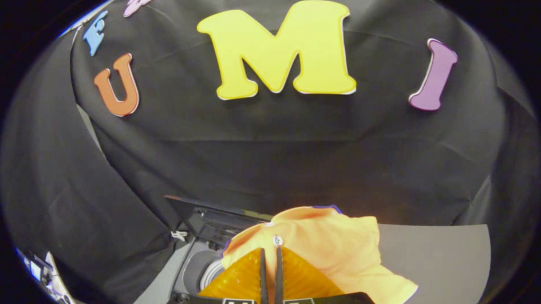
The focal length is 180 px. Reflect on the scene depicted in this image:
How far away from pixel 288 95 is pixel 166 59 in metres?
0.405

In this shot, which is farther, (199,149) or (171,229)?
(171,229)

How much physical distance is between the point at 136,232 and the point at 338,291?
1276mm

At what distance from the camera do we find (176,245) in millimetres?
1100

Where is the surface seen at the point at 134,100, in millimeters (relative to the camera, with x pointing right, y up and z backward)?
(-527, 257, -548)

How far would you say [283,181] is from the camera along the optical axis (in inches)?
27.76

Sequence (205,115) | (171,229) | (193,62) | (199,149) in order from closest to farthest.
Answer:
(193,62)
(205,115)
(199,149)
(171,229)

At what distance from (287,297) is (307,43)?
48.9 cm

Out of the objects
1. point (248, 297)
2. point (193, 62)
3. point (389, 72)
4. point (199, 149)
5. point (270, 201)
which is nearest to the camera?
point (248, 297)

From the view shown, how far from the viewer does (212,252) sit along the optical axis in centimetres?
44.1

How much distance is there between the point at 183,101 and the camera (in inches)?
20.97

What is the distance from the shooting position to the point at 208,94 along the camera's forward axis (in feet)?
1.658

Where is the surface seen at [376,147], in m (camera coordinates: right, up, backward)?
(0.339, 0.026, -0.525)

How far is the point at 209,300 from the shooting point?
2.01 inches

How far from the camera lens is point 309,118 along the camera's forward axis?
1.665 ft

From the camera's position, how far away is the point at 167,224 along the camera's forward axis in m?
1.038

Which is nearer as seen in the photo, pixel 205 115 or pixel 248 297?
pixel 248 297

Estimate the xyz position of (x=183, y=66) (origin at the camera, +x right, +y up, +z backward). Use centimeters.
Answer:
(-25.3, 30.1, -44.4)

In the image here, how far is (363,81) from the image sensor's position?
1.302 ft

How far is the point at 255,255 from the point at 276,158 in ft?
1.721

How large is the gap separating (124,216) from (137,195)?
0.174m

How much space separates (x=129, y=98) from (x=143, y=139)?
0.240 meters

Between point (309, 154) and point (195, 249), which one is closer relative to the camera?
point (195, 249)
